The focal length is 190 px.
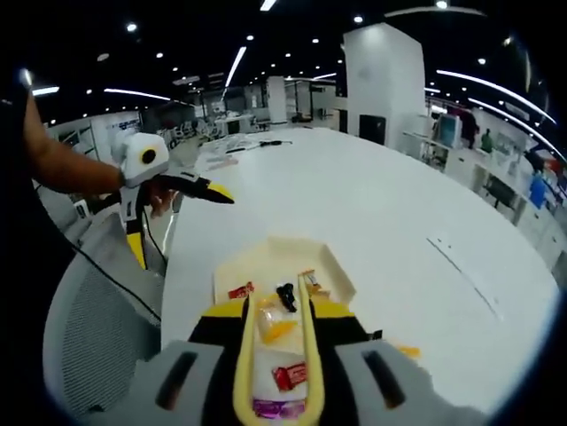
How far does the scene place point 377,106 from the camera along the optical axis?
2178mm

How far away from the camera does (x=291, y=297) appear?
26.1cm

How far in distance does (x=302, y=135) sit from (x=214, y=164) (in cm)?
79.2

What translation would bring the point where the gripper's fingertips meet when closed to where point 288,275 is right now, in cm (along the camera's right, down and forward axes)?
(0.3, 4.3, 17.7)

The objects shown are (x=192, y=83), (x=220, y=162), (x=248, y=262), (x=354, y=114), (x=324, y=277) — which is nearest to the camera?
(x=324, y=277)

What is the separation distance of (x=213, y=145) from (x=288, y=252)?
3.883 feet

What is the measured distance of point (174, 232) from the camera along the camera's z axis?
1.430ft

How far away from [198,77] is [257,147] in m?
5.855

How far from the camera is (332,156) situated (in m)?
0.844

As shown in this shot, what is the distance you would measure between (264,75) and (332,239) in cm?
682.0

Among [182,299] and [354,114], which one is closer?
[182,299]

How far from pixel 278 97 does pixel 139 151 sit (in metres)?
6.580

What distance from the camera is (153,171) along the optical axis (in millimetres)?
228

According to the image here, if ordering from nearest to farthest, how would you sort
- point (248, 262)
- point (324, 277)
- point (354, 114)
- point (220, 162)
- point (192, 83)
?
point (324, 277), point (248, 262), point (220, 162), point (354, 114), point (192, 83)

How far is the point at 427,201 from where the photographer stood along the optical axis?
47.5 cm

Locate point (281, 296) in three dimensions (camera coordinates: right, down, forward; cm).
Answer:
(0.2, 11.9, 26.3)

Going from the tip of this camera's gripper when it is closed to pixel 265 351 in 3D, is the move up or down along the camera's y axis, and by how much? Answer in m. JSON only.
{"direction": "down", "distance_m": 0.125}

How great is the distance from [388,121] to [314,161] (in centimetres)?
224.8

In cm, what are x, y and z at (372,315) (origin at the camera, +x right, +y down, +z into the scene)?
(14.1, 14.8, 22.9)

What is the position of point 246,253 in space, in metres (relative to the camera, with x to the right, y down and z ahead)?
(-0.058, 0.064, 0.323)

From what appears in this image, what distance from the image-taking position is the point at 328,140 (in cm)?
116.1

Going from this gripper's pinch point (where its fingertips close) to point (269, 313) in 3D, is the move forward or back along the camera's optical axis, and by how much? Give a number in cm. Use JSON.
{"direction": "forward", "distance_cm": 9.6}

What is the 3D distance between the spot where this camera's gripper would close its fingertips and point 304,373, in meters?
0.138

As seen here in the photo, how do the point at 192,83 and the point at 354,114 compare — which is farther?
the point at 192,83

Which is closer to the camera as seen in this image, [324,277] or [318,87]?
[324,277]

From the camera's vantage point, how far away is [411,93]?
6.155ft

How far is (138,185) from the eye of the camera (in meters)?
0.217
